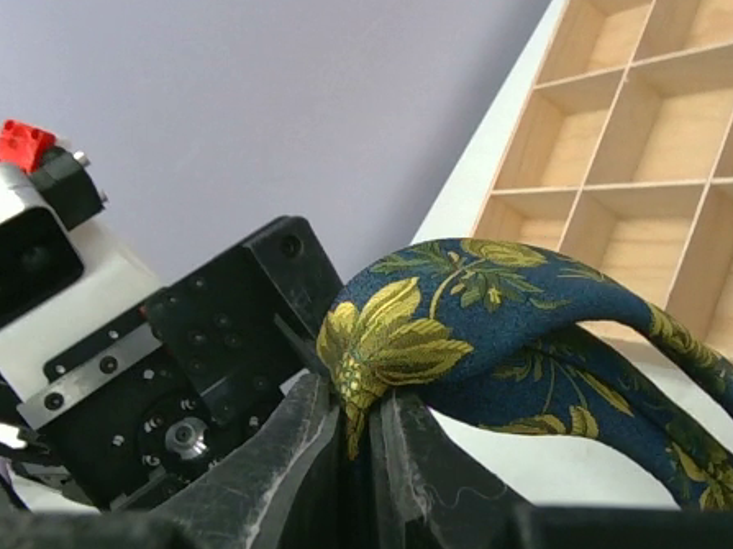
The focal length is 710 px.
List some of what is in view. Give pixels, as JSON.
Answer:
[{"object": "tie", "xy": [500, 322]}]

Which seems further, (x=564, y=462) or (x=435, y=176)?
(x=435, y=176)

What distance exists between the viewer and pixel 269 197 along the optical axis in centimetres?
77.0

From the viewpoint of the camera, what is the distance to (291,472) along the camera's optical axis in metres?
0.089

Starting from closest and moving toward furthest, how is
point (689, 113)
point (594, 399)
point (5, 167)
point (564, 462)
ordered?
point (594, 399), point (5, 167), point (564, 462), point (689, 113)

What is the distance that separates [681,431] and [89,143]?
2.109 feet

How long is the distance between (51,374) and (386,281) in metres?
0.144

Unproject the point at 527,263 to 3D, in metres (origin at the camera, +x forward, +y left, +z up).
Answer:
(0.150, -0.034, 0.002)

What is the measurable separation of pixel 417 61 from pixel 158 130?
0.954 feet

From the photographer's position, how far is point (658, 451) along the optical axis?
6.23 inches

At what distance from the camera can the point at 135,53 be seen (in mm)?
679

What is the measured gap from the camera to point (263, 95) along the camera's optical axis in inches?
29.08

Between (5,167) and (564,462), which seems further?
(564,462)

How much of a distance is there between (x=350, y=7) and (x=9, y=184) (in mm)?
597

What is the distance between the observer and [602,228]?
557 mm

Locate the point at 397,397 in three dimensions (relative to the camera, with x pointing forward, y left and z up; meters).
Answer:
(0.125, -0.006, -0.022)

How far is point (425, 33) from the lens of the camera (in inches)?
31.06

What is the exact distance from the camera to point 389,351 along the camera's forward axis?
5.10 inches
